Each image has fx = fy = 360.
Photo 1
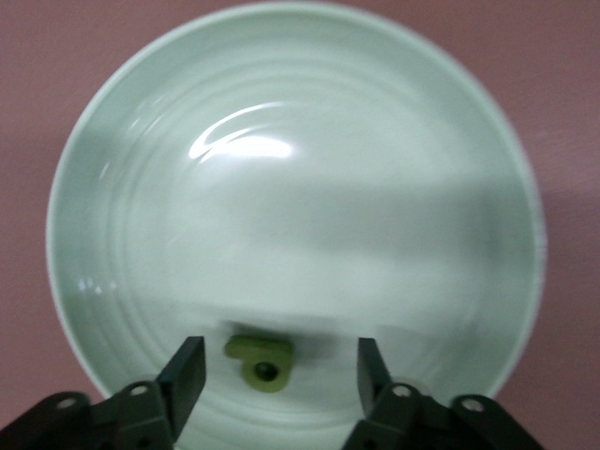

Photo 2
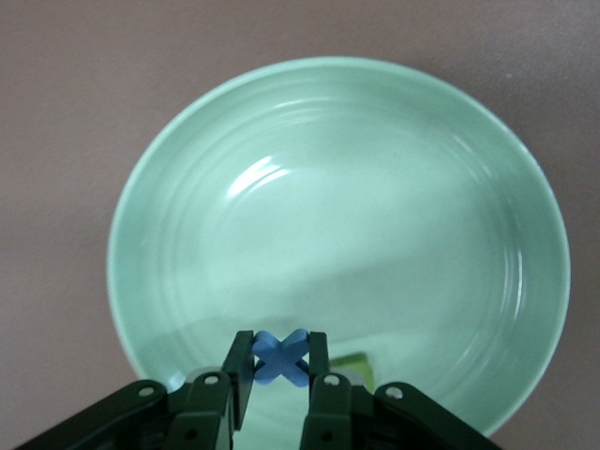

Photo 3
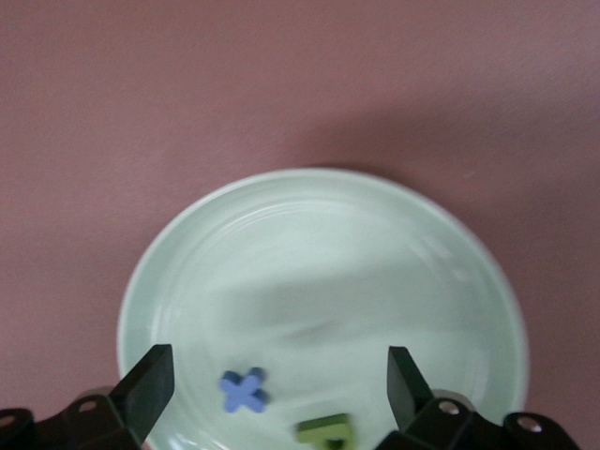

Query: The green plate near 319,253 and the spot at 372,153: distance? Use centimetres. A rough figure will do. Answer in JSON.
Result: {"result_cm": 6}
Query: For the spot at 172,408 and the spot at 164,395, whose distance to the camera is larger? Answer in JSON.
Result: {"result": "spot at 172,408"}
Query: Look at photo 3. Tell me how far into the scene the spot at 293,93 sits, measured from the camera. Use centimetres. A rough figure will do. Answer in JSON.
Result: {"result_cm": 18}
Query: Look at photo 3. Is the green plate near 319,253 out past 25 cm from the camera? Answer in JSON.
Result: {"result": false}
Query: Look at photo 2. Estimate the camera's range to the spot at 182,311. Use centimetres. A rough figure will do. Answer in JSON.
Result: {"result_cm": 19}
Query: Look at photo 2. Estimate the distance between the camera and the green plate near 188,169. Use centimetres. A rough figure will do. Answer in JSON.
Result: {"result_cm": 17}
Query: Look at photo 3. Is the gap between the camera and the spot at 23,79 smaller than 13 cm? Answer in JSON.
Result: {"result": false}
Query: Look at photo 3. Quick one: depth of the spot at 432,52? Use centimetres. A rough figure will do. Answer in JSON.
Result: {"result_cm": 17}
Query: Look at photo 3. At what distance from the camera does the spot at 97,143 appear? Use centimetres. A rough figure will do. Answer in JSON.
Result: {"result_cm": 20}
